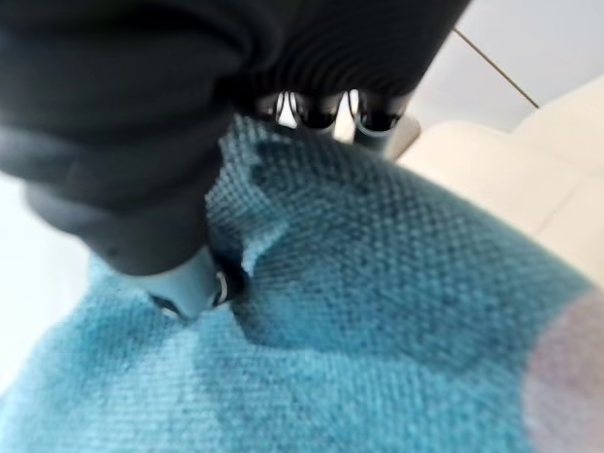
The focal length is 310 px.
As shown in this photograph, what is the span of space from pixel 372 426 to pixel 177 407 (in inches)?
2.45

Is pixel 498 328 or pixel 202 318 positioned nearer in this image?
pixel 498 328

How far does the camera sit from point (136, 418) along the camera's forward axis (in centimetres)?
9.8

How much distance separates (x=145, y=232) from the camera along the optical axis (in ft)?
0.210

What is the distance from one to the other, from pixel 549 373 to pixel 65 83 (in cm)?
11.3

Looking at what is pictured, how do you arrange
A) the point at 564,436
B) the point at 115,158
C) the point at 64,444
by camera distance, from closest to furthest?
the point at 115,158
the point at 564,436
the point at 64,444

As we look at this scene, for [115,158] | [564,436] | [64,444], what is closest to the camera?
[115,158]

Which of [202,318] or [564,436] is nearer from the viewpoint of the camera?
[564,436]

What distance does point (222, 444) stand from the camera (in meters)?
0.090

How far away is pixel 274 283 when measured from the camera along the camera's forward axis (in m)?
0.098

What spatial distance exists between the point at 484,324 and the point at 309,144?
68mm

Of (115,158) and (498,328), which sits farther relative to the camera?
(498,328)

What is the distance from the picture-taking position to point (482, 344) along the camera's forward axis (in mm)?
80

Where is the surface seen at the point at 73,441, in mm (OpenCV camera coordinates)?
(-80, 75, 100)

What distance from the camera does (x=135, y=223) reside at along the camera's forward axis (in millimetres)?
61

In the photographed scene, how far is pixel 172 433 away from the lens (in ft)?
0.307

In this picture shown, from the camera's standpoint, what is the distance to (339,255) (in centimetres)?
9.1

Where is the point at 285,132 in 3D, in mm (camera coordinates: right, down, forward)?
(-5, -28, 94)

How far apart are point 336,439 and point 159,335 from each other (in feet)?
0.235

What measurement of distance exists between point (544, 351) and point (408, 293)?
0.035m

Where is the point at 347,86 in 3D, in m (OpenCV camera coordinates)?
(0.011, -0.035, 0.080)

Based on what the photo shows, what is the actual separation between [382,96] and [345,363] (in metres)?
0.079

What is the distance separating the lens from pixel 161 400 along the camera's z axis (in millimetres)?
99
